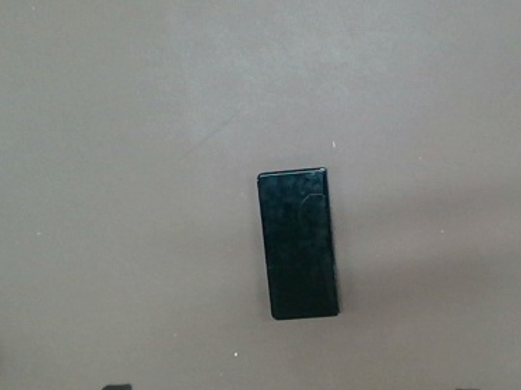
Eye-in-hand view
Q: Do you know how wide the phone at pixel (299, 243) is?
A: I'd estimate 0.07 meters.
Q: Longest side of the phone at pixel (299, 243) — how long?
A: close to 0.16 meters
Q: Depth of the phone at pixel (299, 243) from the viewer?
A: That's 0.57 meters.
